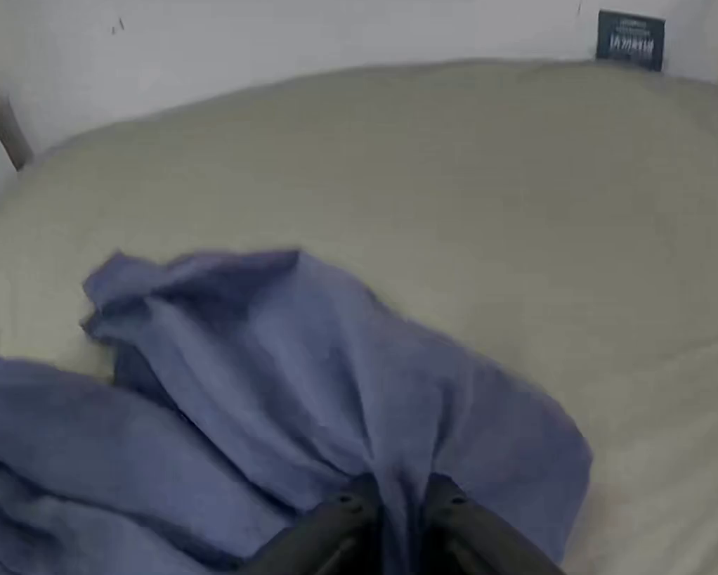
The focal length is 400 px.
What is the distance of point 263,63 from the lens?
87.9 centimetres

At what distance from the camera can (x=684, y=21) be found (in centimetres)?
58.3

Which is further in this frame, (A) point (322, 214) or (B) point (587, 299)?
(A) point (322, 214)

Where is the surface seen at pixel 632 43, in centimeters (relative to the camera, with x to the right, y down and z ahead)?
(61.6, -58.5, 66.9)

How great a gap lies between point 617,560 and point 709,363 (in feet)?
0.487

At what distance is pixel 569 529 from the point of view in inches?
6.09

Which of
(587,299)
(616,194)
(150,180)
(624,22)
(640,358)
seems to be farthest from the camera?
(624,22)

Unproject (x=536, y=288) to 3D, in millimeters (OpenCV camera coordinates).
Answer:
(129, 0, 271)

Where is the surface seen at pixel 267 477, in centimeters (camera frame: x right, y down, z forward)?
(-4.9, 9.6, 18.8)

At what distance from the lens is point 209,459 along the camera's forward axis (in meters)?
0.202

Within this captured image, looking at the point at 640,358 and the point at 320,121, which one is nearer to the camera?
the point at 640,358

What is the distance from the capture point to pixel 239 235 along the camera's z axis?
38.9cm

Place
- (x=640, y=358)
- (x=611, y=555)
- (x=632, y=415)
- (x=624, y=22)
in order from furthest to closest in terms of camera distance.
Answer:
(x=624, y=22) > (x=640, y=358) > (x=632, y=415) > (x=611, y=555)

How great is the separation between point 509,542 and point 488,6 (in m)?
0.960

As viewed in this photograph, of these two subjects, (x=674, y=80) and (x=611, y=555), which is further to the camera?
(x=674, y=80)

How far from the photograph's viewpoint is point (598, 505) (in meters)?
0.163

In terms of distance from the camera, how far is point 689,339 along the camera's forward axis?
0.210 metres

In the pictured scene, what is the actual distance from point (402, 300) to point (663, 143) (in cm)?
41.3

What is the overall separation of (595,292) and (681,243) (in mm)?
114

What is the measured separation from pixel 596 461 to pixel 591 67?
79.4 cm

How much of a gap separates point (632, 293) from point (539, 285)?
73mm

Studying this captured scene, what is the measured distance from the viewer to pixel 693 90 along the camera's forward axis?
1.716 feet

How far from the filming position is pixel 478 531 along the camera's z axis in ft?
0.232
